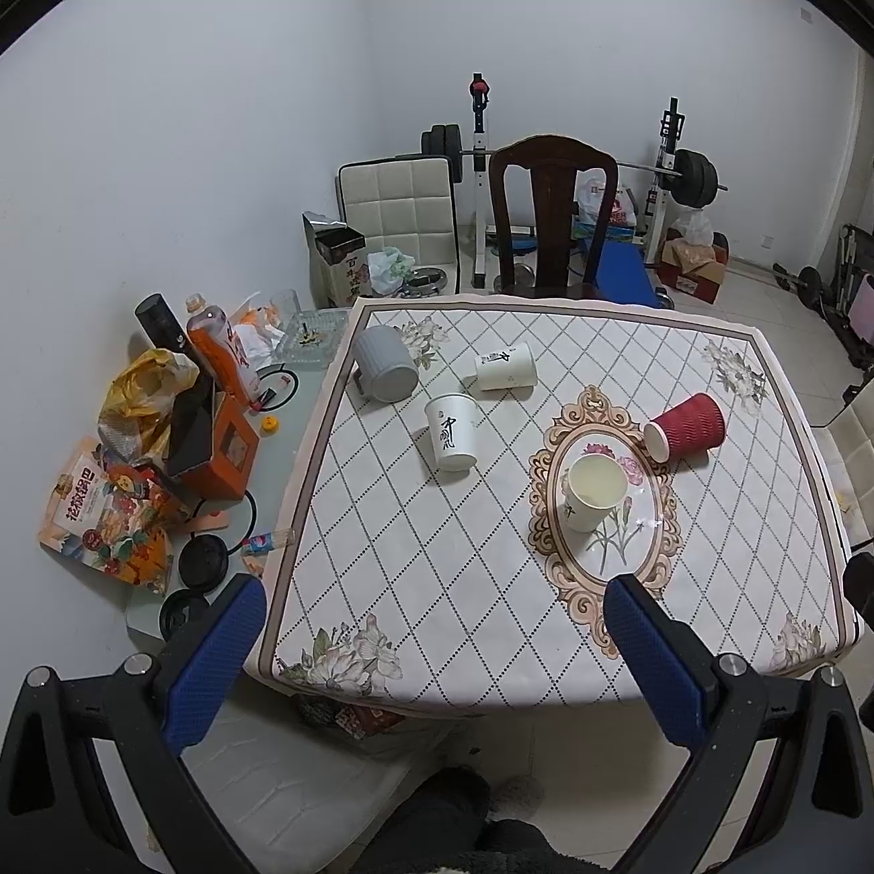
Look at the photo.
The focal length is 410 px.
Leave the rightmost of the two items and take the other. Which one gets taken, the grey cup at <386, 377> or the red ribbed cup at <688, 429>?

the grey cup

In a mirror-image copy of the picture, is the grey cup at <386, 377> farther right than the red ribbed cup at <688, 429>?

yes

